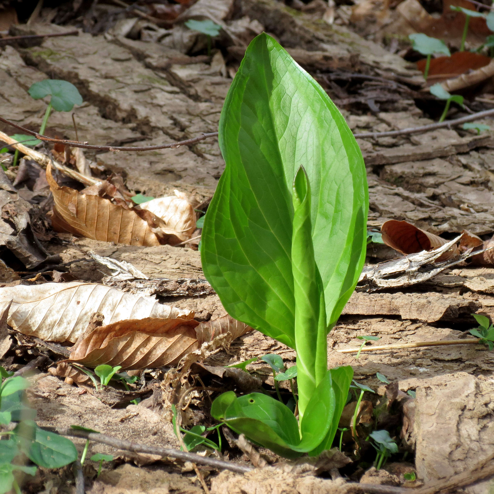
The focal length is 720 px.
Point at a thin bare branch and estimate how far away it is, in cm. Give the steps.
Location: (410, 345)
Edges: (336, 350), (479, 340)
Apparent span = √((479 - 336)² + (350 - 340)²) = 143 px
Actual span ≈ 8.5 cm
Depth = focal length · actual span / apparent span = 720 · 8.5 / 143 = 42.8 cm
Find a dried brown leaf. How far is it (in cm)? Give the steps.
Location: (137, 343)
Edges: (70, 352), (195, 336)
Apparent span = √((195 - 70)² + (352 - 336)²) = 126 px
Actual span ≈ 7.2 cm
Depth = focal length · actual span / apparent span = 720 · 7.2 / 126 = 41.1 cm
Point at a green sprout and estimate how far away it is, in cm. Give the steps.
Location: (286, 240)
Edges: (269, 36), (295, 457)
Apparent span = √((295 - 269)² + (457 - 36)²) = 422 px
Actual span ≈ 20.8 cm
Depth = focal length · actual span / apparent span = 720 · 20.8 / 422 = 35.5 cm
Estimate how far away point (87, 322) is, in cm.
42.7
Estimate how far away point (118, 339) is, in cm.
40.5
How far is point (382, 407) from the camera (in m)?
0.370
